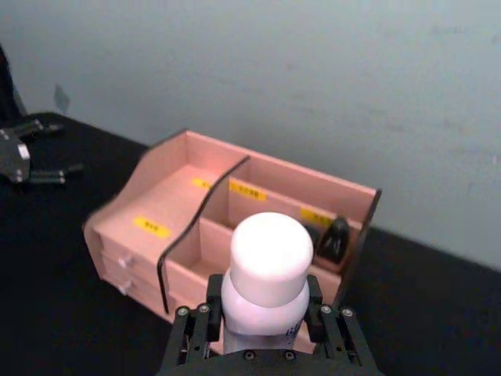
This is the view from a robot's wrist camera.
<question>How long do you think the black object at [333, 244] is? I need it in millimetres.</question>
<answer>approx. 42 millimeters</answer>
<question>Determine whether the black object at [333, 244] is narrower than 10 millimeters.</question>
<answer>no</answer>
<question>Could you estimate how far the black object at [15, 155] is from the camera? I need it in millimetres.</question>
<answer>approx. 365 millimeters</answer>
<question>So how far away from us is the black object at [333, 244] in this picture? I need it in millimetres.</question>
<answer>approx. 288 millimeters</answer>
